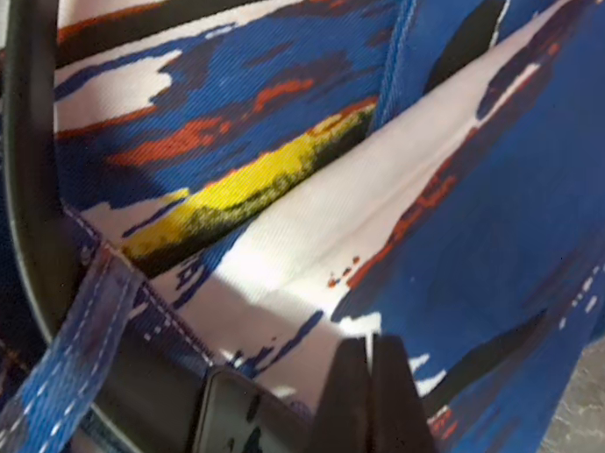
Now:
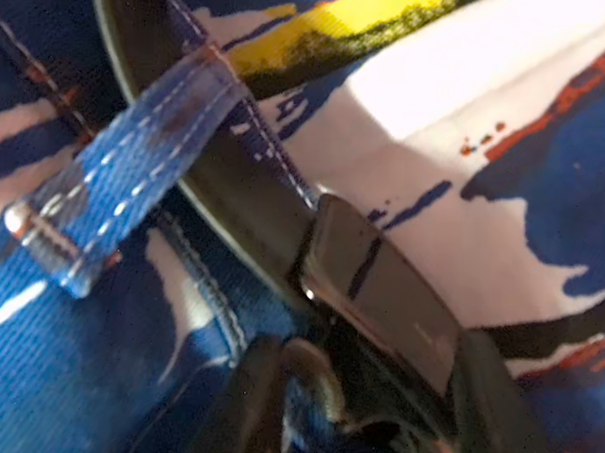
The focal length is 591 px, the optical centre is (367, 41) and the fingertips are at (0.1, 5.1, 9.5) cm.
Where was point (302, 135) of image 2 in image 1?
[199, 297]
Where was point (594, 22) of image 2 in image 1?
[412, 172]
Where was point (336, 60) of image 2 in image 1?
[223, 227]
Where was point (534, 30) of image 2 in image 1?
[371, 183]
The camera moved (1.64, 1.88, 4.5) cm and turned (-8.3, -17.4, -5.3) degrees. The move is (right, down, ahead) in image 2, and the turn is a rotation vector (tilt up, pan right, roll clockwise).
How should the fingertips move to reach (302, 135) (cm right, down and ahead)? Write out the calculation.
In image 1: (199, 297)
Lens distortion: small
Corrected for the turn = (199, 297) rotated by (8.3, 17.4, 5.3) degrees = (369, 185)
Disparity in x = 369 - 302 = 67 px
Pixels from centre = 369 - 367 = 2 px
Depth = (focal length * move right - pixels from centre * move ahead) / disparity = (591 * 1.64 - 2 * 4.5) / 67 = (969.24 - 9) / 67 = 960.24 / 67 = 14.3 cm
Right of the camera ≈ -1.6 cm
Down from the camera ≈ 2.1 cm
From the fingertips = (right, down, depth) - fingertips = (-1.6, 2.1, 14.3) - (0.1, 5.1, 9.5) = (-1.7, -3.0, 4.8) cm
Between the fingers? no
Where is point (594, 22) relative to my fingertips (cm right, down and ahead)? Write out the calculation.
In image 1: (412, 172)
Lens distortion: small, but non-square pixels can throw off triangulation
Estimated depth ≈ 13.0 cm
Right of the camera = (x - centre x) * depth / focal length = (594 - 367) * 13.0 / 591 = 5.0 cm
Down from the camera = (y - centre y) * depth / focal length = (22 - 41) * 13.0 / 591 = -0.4 cm
From the fingertips = (right, down, depth) - fingertips = (5.0, -0.4, 13.0) - (0.1, 5.1, 9.5) = (4.9, -5.5, 3.5) cm
Between the fingers? no
